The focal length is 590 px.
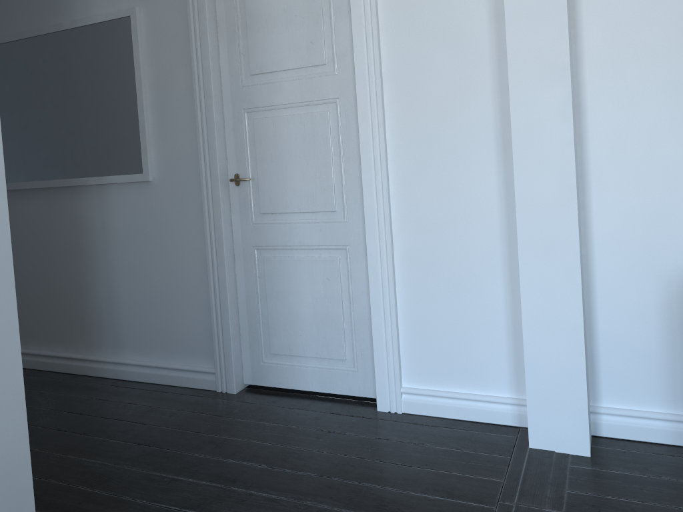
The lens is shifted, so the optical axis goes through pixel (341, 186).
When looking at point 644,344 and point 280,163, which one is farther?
point 280,163

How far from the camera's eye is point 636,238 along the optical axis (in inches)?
90.4

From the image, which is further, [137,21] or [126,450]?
[137,21]

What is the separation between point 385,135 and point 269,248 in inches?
34.7

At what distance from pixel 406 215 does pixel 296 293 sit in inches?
29.3

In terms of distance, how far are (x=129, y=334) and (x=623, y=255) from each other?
265 centimetres

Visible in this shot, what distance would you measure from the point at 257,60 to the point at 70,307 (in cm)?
194

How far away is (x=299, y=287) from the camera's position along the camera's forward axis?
118 inches

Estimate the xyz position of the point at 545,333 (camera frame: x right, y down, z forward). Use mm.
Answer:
(786, 570, 2266)

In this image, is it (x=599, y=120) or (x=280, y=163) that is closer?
(x=599, y=120)

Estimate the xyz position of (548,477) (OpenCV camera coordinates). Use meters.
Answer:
(0.74, 1.04, 2.10)

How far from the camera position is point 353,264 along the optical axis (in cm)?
286

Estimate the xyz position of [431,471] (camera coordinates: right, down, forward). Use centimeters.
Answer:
(34, 107, 220)

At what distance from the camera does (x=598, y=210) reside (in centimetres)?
235

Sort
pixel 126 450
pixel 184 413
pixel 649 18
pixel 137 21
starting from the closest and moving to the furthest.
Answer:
pixel 649 18
pixel 126 450
pixel 184 413
pixel 137 21

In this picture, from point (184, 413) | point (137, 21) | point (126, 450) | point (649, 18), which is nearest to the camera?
point (649, 18)

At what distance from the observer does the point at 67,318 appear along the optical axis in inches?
142

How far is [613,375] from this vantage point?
2.36 metres

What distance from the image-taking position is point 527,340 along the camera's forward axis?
2.30 metres

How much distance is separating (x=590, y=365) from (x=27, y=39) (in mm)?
3542

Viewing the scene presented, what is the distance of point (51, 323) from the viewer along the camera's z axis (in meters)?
3.67

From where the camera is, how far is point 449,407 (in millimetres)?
2626

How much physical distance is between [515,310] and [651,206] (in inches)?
26.9
